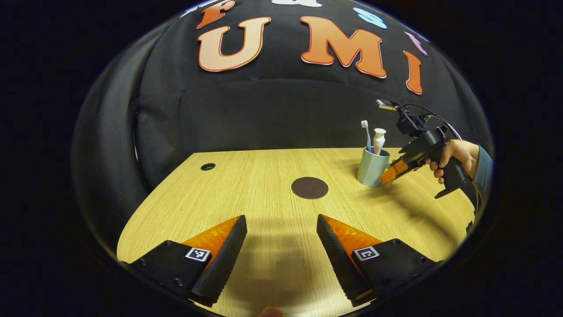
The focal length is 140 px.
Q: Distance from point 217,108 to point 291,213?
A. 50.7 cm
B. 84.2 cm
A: A. 50.7 cm
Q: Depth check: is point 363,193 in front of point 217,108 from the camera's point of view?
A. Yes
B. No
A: A. Yes
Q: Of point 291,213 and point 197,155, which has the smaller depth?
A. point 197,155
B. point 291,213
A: B. point 291,213
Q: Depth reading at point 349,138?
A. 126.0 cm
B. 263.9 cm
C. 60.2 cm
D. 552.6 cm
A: C. 60.2 cm
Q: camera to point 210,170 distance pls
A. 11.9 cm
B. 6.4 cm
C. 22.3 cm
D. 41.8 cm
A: D. 41.8 cm
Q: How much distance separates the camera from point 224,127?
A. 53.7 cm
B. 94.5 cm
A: A. 53.7 cm
